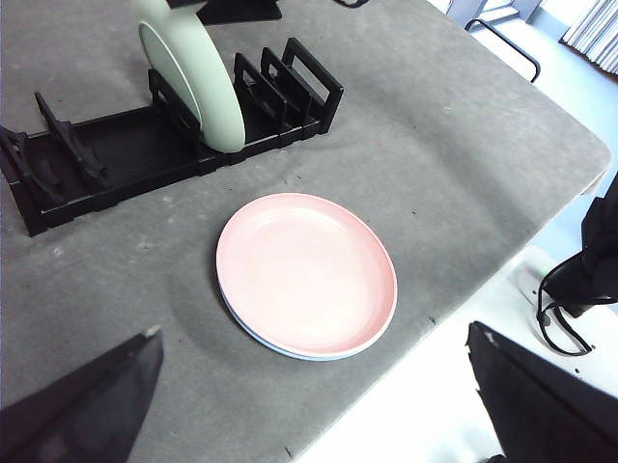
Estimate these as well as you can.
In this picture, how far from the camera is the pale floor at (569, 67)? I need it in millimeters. Somewhere near 3022 millimeters.
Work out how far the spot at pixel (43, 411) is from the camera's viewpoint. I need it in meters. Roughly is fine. Roughly 0.08 meters.
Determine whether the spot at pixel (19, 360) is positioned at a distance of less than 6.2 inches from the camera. no
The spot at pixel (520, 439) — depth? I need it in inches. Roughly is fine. Maybe 4 inches.
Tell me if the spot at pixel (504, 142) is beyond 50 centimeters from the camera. yes
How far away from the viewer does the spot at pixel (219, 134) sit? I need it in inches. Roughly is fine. It's roughly 18 inches from the lens.
